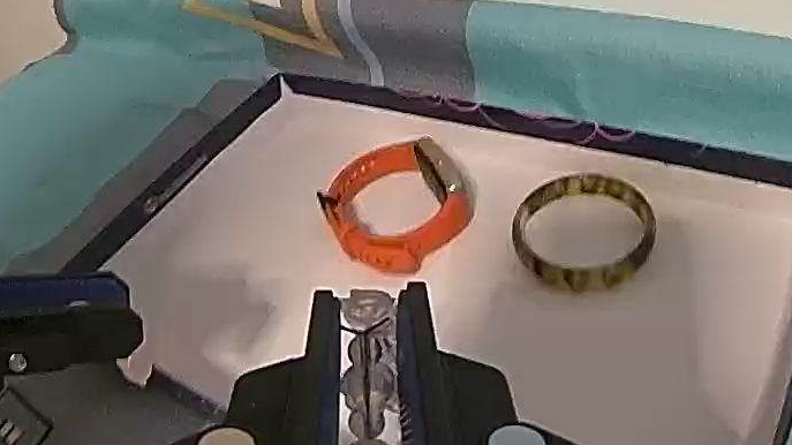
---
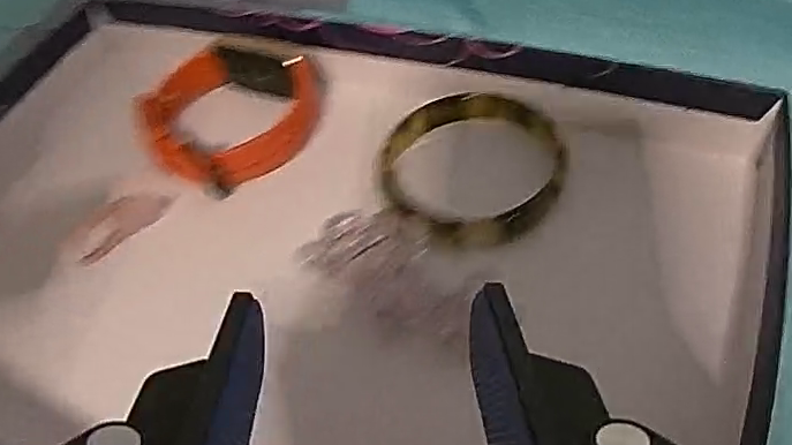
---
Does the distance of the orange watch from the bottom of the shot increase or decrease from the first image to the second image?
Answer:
increase
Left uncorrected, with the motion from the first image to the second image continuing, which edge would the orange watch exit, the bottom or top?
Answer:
top
